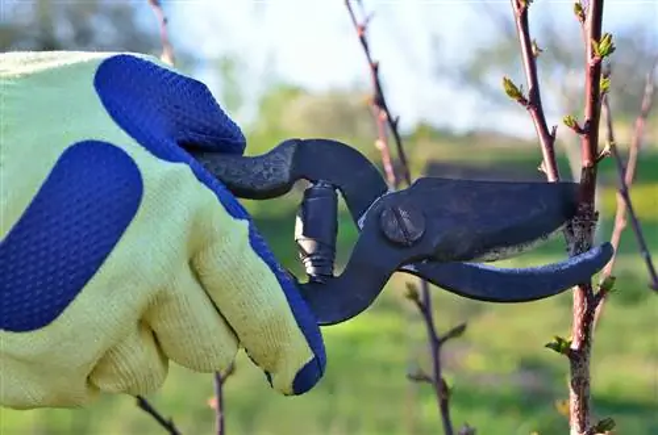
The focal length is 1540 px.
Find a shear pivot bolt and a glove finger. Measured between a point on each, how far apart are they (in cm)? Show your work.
Shear pivot bolt: at (402, 225), depth ≈ 53.8 cm
Glove finger: at (261, 304), depth ≈ 49.0 cm
Difference in the image plane ≈ 5.3 cm
Depth difference = 53.8 - 49.0 = 4.8 cm
Total distance = sqrt(difference in the image plane^2 + depth difference^2) = sqrt(5.3^2 + 4.8^2) = 7.2 cm
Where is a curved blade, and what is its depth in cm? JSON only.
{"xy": [512, 277], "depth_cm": 53.6}
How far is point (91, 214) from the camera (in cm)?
46.6
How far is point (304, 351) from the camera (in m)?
0.505
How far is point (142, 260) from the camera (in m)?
0.469
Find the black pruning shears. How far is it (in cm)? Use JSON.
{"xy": [411, 226], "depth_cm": 53.9}
